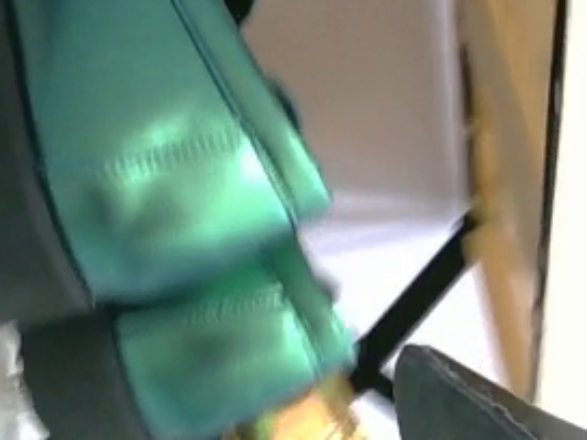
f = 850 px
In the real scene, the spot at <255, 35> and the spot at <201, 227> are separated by 34.2 centimeters, point to point.
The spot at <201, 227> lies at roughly 23.1 centimeters from the camera.
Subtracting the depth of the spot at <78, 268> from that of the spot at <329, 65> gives 34.7 centimeters.
